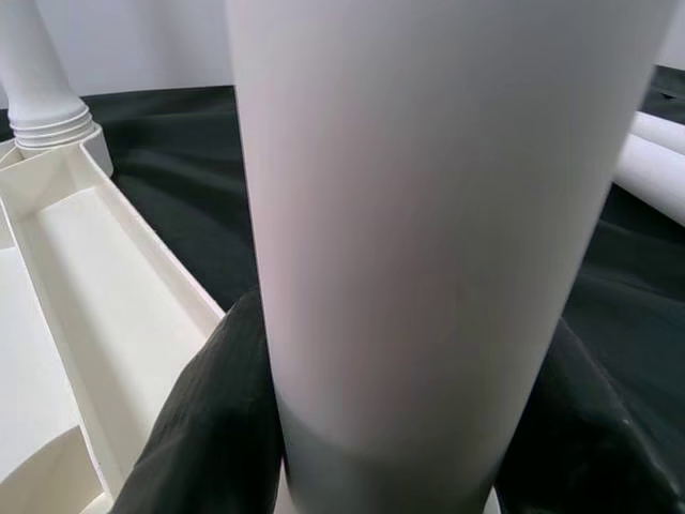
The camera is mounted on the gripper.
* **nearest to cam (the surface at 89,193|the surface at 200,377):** The surface at 200,377.
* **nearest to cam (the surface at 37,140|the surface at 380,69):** The surface at 380,69.
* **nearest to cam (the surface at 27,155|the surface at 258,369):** The surface at 258,369.
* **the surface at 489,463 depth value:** 6.0 cm.
